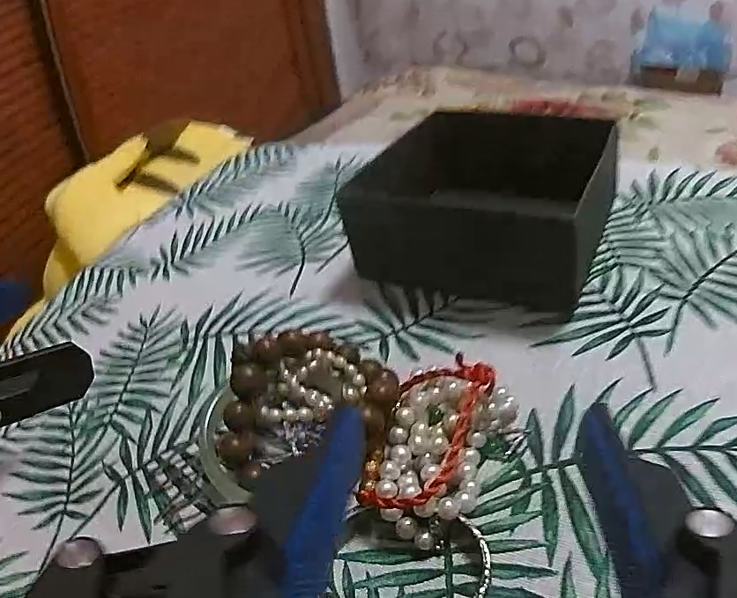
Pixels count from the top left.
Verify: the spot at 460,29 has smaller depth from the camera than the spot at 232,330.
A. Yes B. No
B.
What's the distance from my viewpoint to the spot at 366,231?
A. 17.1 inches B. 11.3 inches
B.
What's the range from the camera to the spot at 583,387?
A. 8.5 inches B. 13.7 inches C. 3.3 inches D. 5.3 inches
A.
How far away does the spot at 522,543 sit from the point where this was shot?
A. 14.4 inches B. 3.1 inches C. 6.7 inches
C.
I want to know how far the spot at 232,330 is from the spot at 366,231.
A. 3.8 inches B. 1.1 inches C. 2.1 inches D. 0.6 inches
A.
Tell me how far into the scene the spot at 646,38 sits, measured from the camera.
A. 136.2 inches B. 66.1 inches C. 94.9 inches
B.
